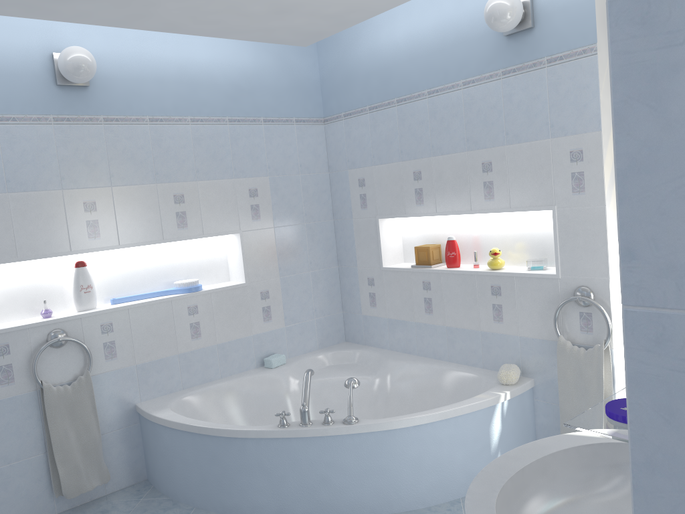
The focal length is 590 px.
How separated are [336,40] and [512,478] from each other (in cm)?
328

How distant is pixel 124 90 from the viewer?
327cm

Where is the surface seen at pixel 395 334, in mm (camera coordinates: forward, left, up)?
(3882, -348, -506)

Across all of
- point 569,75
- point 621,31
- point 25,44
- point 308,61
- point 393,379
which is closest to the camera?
point 621,31

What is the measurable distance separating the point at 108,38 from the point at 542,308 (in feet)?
8.89

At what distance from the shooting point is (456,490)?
9.32 ft

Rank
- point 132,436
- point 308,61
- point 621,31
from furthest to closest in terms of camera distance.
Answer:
point 308,61 → point 132,436 → point 621,31

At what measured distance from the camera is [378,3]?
2868mm

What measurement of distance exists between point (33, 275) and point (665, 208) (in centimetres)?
324

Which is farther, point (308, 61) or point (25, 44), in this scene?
point (308, 61)

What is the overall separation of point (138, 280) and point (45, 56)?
51.2 inches

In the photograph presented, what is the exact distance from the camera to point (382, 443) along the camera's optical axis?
2.74m

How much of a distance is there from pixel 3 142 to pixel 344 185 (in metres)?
2.04

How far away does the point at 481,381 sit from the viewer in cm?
324

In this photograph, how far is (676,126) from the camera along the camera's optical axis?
594 millimetres

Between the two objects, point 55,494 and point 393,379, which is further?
point 393,379

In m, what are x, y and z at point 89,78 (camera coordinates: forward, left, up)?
(3.01, 1.28, 0.90)

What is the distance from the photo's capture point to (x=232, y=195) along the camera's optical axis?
146 inches

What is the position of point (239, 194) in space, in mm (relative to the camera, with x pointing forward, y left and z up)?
(3735, 647, 394)

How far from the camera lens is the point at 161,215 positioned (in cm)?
342

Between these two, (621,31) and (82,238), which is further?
(82,238)

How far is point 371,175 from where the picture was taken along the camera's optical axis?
3848mm

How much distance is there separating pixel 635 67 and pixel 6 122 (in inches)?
120
